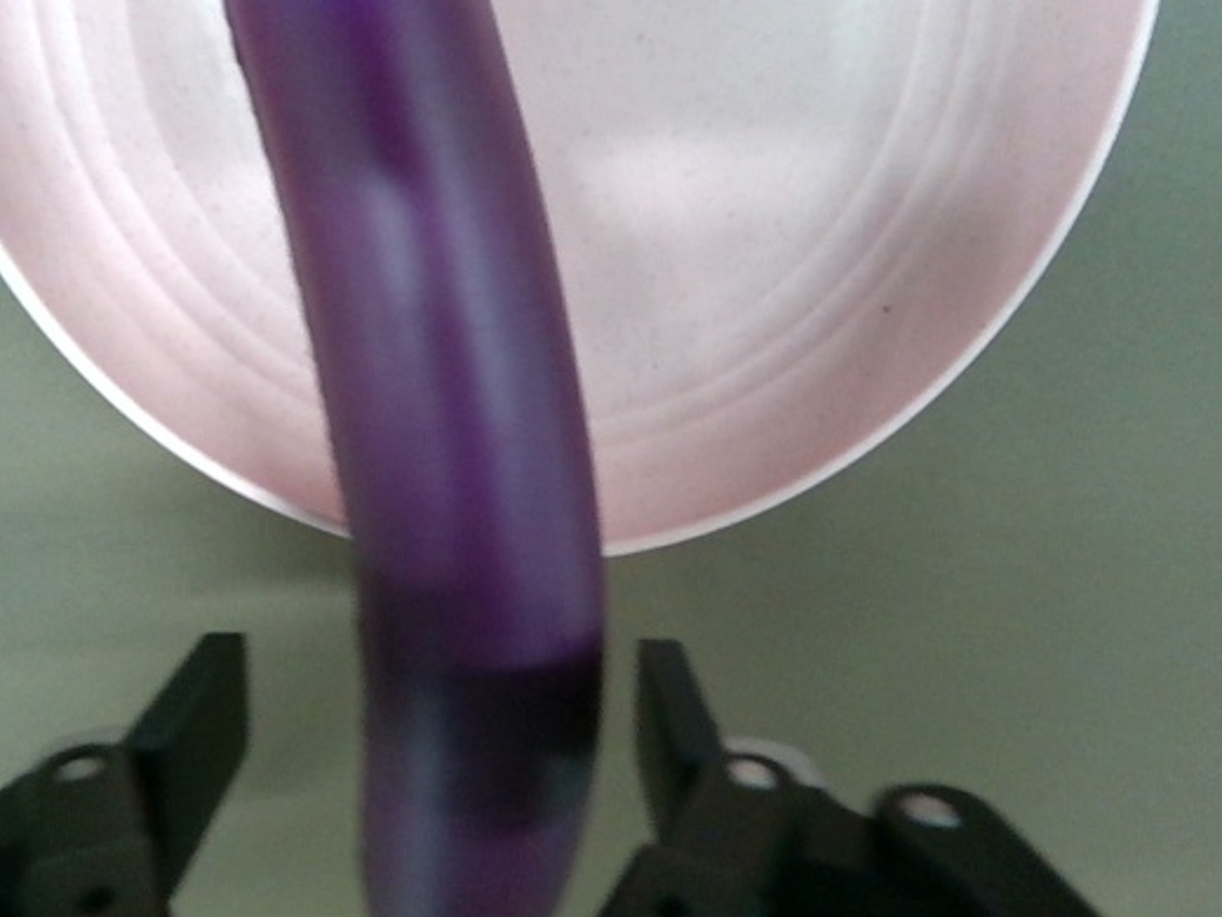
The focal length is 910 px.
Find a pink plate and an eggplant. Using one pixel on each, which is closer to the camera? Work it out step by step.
Pink plate: at (868, 217), depth ≈ 17.6 cm
Eggplant: at (435, 337), depth ≈ 12.9 cm
Depths: 12.9 < 17.6
Answer: eggplant
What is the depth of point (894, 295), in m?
0.175
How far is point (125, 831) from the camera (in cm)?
9.4
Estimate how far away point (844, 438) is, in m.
0.173
